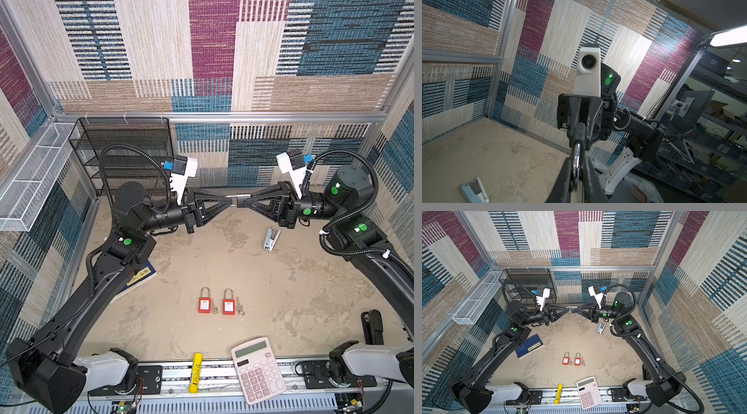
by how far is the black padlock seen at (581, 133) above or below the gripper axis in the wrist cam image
Offset is 0.008 m up.
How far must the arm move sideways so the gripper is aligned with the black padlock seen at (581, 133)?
Around 0.004 m to the right.
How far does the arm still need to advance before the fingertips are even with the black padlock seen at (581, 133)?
The black padlock seen at (581, 133): 0.024 m.
